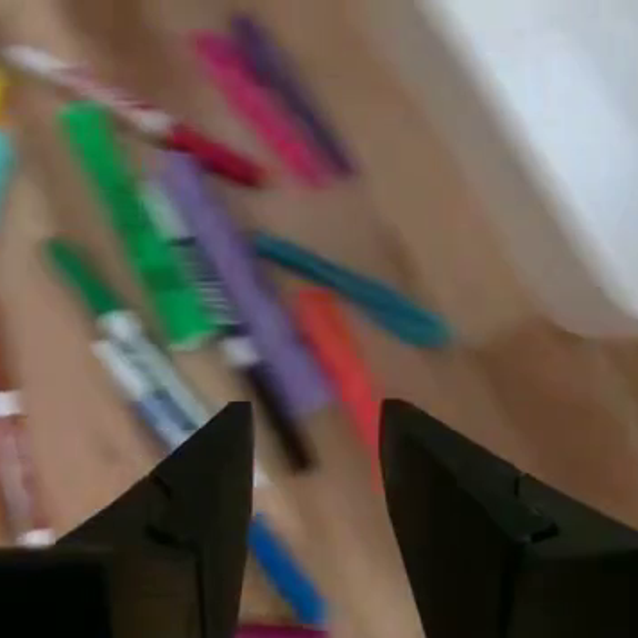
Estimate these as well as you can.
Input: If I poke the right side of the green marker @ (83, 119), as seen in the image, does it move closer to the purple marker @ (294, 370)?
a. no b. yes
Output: a. no
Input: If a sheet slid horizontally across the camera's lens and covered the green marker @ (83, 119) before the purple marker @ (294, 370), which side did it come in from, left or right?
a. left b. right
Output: a. left
